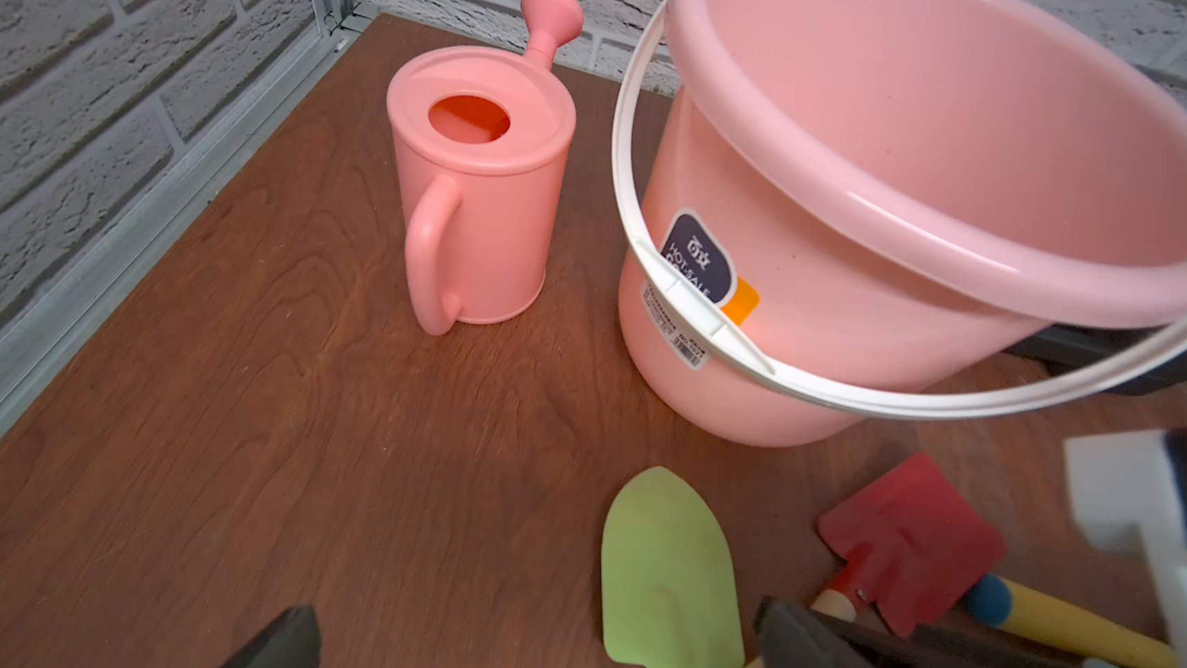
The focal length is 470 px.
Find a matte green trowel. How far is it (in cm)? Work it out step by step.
Location: (666, 565)
Endpoints: (603, 621), (738, 606)
Size in pixels = sqrt((738 - 603)^2 + (621 - 606)^2) = 136 px
True size: about 7.3 cm
Distance = focal length * true size / size in pixels = 470 * 7.3 / 136 = 25.2 cm
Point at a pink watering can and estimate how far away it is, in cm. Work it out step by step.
Location: (481, 113)
Endpoints: (395, 151), (564, 165)
Size in pixels = sqrt((564 - 395)^2 + (165 - 151)^2) = 170 px
True size: about 8.3 cm
Distance = focal length * true size / size in pixels = 470 * 8.3 / 170 = 22.9 cm
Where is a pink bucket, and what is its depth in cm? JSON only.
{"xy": [929, 182], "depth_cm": 25.5}
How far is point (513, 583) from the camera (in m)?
0.238
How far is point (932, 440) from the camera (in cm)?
31.2
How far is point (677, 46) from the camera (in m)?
0.164
